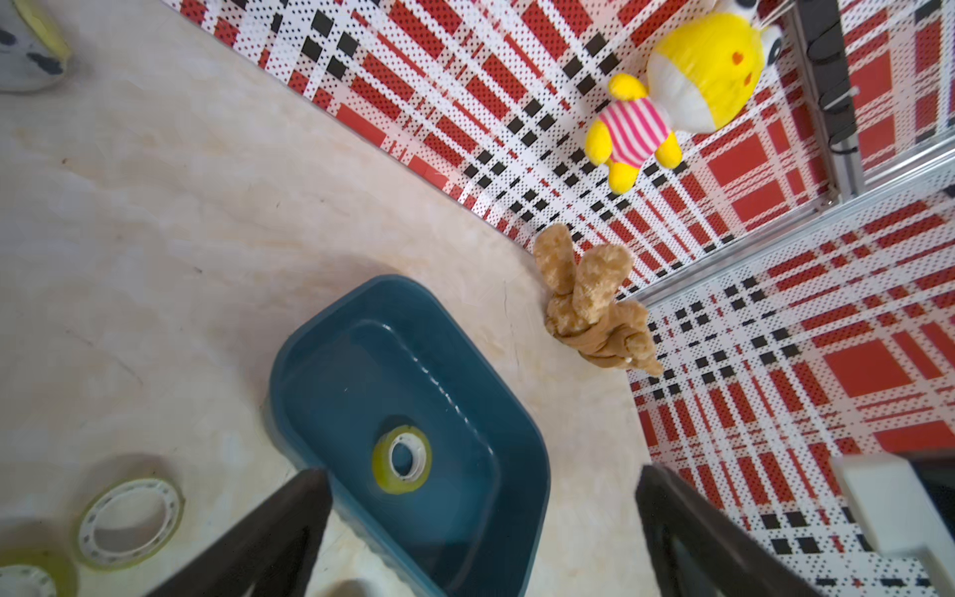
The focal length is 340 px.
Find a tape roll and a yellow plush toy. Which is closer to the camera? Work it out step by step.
Tape roll: pixel (406, 436), depth ≈ 29.4 cm
Yellow plush toy: pixel (708, 60), depth ≈ 34.0 cm
Depths: 29.4 < 34.0
Closer to the camera: tape roll
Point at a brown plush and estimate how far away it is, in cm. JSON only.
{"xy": [602, 326], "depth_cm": 52.8}
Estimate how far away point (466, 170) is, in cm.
56.2
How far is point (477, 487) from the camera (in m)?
0.339
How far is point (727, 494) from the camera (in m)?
0.590
